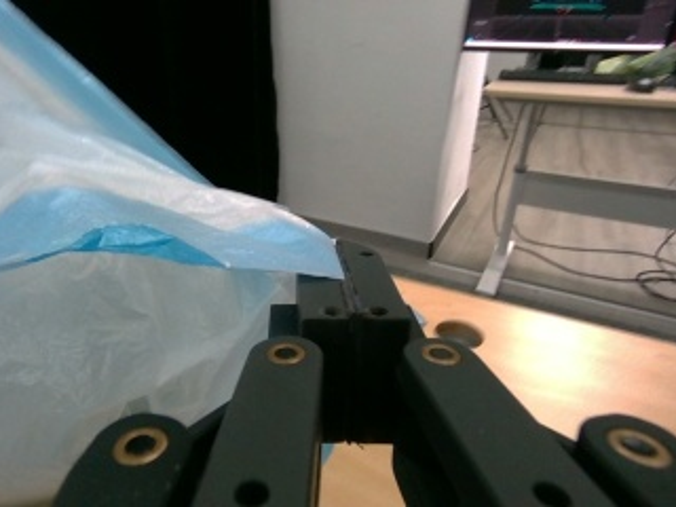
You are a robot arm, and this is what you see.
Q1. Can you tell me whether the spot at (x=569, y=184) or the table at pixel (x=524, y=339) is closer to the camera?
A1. the table at pixel (x=524, y=339)

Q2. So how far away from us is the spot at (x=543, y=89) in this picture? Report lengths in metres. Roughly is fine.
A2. 1.44m

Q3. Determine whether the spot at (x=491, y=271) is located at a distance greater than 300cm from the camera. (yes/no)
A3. no

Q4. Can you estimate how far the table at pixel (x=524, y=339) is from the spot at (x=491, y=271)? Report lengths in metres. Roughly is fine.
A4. 1.38m

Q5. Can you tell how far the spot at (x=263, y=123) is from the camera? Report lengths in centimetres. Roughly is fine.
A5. 186cm

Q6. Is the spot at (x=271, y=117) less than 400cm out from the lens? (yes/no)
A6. yes

